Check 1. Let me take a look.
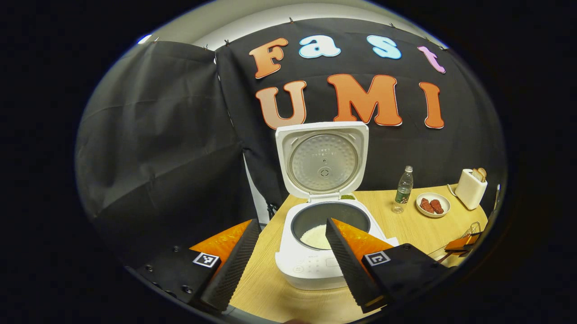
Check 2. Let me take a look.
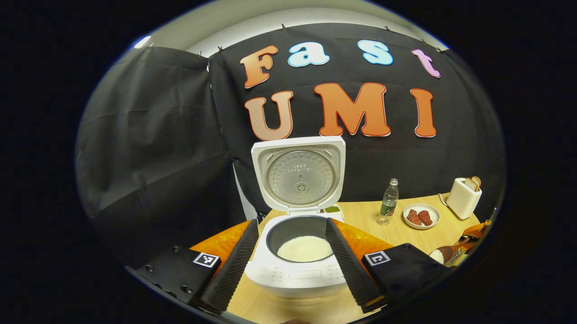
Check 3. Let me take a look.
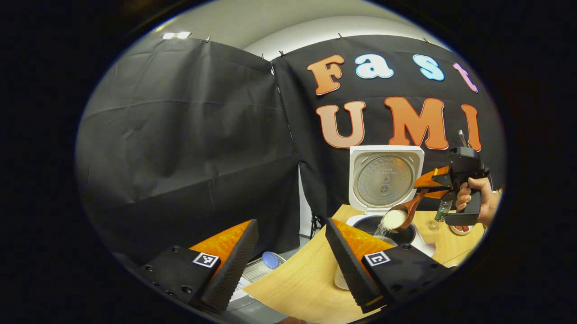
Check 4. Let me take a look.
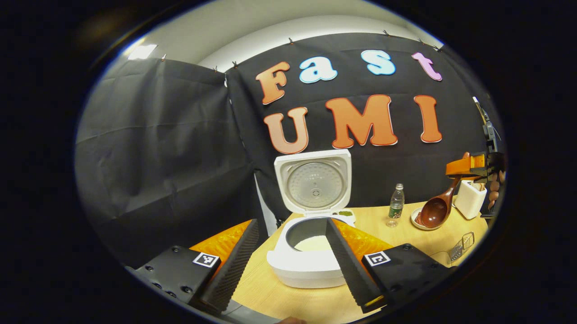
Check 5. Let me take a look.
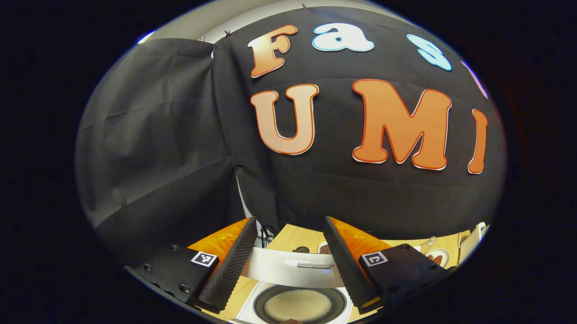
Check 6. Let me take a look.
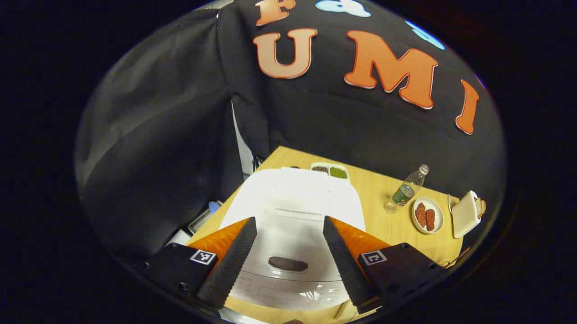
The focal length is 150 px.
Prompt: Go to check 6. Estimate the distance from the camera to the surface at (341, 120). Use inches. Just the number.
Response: 22

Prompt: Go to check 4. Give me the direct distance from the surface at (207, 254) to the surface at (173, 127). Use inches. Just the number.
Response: 33

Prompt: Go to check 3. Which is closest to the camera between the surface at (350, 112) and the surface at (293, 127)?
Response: surface at (350, 112)

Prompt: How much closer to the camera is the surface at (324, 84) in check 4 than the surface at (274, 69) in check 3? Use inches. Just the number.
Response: 14

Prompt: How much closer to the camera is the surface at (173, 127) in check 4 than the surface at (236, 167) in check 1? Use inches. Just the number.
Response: 15

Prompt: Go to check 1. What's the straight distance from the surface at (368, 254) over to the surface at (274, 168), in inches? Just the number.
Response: 41

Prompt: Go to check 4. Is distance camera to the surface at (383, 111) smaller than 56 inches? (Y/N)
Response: Y

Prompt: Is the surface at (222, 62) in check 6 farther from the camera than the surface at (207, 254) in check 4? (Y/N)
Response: Y

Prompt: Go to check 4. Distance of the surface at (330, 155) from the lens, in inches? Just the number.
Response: 16

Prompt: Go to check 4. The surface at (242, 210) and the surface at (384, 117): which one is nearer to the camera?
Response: surface at (384, 117)

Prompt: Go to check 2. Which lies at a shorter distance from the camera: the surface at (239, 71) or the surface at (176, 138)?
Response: surface at (176, 138)

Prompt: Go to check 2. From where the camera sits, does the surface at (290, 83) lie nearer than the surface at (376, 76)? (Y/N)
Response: N

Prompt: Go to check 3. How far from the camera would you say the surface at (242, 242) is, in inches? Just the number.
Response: 4

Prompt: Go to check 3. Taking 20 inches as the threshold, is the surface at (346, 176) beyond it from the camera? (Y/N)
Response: Y

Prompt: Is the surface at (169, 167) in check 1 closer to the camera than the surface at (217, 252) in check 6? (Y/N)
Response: N

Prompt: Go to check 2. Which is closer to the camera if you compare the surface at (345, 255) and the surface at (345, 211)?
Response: surface at (345, 255)

